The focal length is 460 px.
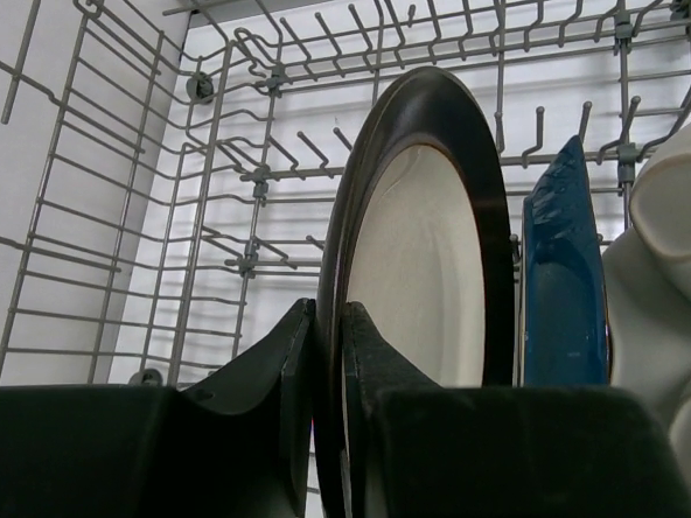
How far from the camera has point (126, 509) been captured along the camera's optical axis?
0.031 m

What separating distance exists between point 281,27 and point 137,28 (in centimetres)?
14.7

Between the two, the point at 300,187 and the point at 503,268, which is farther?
the point at 300,187

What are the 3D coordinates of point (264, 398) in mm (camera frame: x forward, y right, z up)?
(68, -12, -21)

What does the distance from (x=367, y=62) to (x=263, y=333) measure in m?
0.273

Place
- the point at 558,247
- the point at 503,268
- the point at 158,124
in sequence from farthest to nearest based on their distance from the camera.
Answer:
the point at 158,124 → the point at 503,268 → the point at 558,247

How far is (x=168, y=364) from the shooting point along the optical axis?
16.94 inches

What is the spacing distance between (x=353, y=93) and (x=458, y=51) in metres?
0.103

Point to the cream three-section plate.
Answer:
(420, 270)

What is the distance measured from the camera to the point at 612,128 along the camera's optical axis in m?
0.345

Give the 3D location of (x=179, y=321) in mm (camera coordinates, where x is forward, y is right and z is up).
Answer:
(427, -156, -58)

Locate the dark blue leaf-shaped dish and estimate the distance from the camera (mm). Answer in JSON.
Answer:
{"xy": [565, 287], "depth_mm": 205}

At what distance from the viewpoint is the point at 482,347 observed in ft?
0.804

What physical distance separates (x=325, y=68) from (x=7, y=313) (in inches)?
13.74

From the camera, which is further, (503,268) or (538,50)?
(538,50)

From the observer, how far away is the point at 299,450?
10.0cm

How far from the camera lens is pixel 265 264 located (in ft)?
1.354

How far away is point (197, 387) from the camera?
7.8 cm

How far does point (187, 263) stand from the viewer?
1.474 ft
